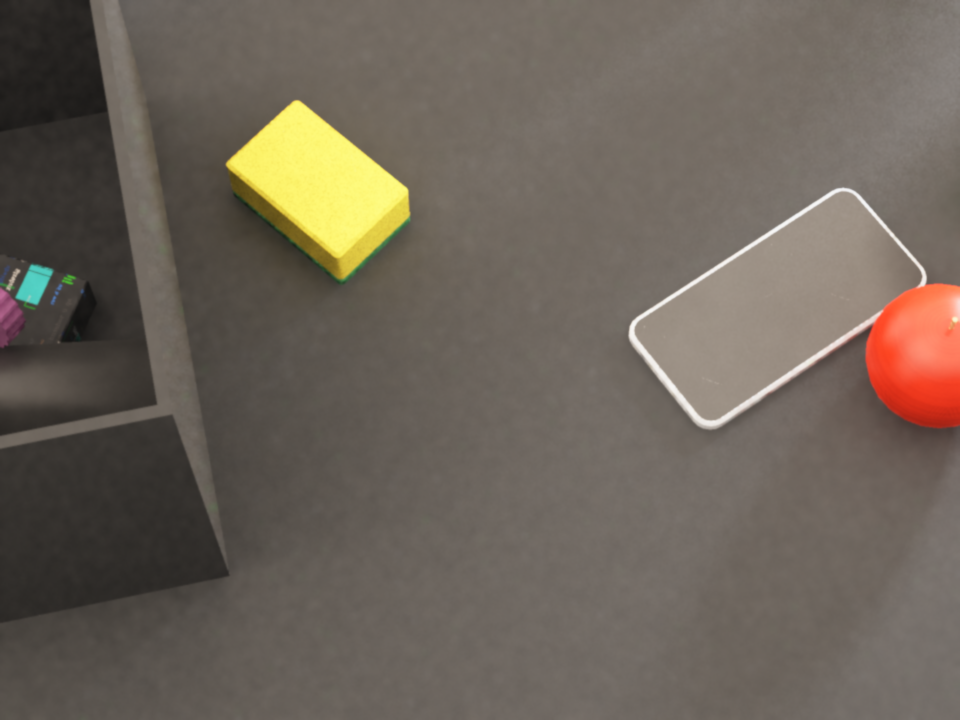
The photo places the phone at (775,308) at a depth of 4.0 ft.
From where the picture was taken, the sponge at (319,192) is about 4.0 ft away.
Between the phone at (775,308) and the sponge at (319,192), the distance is 0.9 ft.
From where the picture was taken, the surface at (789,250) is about 4.0 ft away.
